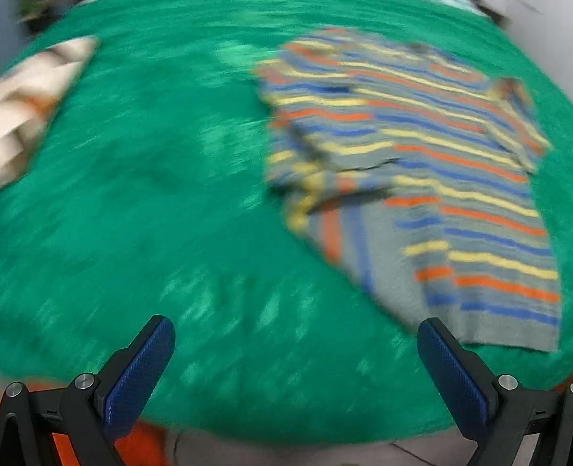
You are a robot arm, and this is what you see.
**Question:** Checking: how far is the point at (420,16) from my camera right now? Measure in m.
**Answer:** Its depth is about 0.566 m.

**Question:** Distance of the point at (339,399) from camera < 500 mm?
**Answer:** Yes

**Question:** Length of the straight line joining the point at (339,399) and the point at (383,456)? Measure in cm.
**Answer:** 50.7 cm

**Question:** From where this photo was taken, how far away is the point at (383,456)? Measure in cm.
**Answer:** Its depth is about 47.9 cm.

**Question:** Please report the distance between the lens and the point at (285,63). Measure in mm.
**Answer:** Approximately 353 mm.

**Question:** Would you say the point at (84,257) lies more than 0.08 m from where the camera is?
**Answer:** Yes

